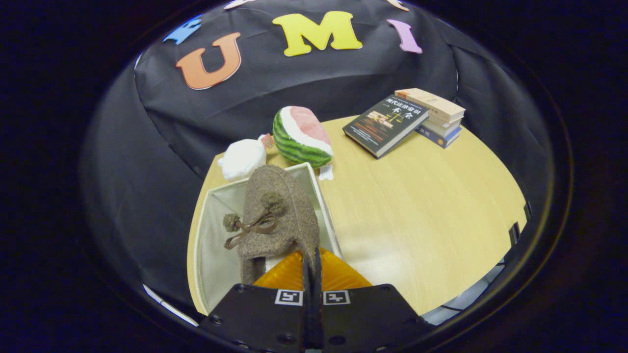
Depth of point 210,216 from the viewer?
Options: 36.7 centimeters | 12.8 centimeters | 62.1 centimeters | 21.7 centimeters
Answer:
21.7 centimeters
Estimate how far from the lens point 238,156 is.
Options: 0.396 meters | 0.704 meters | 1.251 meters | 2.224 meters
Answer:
0.396 meters
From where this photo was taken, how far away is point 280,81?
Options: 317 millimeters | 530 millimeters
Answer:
530 millimeters
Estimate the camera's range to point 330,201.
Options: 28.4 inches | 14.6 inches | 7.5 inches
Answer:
14.6 inches
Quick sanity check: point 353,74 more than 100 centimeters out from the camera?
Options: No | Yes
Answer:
No
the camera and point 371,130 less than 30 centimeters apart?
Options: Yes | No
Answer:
No
